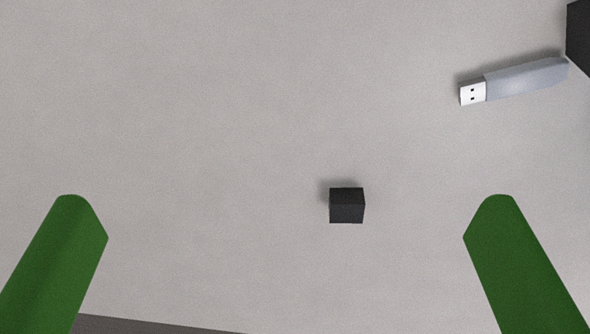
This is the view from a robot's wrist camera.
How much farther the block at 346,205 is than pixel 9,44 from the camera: 6 cm.
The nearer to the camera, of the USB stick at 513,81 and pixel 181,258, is the USB stick at 513,81.
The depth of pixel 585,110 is 20 cm.
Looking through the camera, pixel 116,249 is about 31 cm away.
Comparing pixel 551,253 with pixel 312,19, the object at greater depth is pixel 551,253.
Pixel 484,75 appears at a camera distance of 18 cm.
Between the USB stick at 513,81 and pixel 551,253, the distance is 18 cm.
